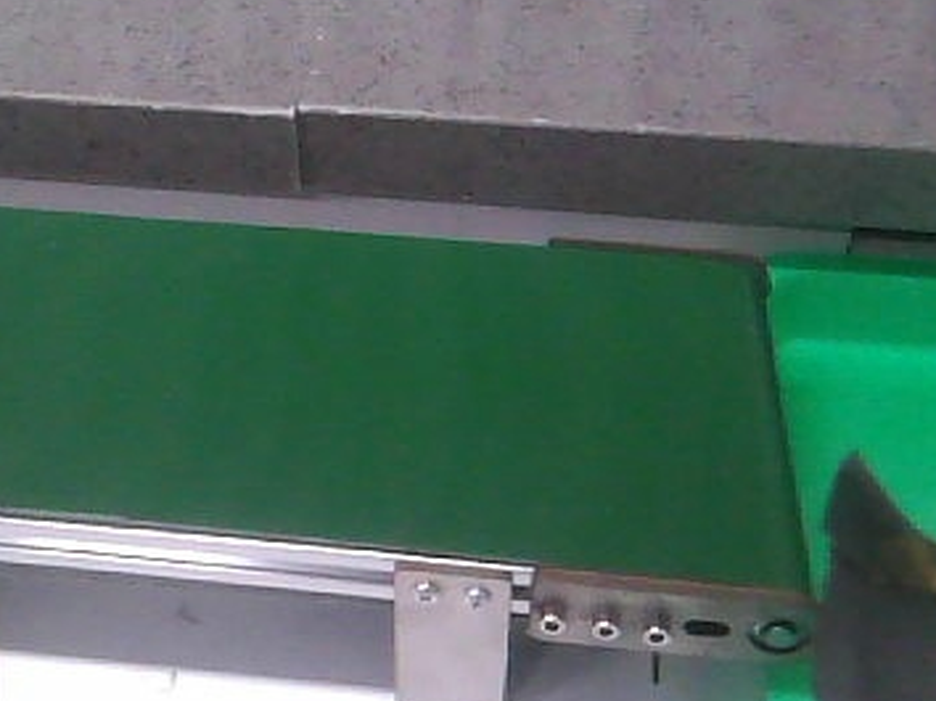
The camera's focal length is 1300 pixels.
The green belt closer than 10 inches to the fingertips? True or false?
False
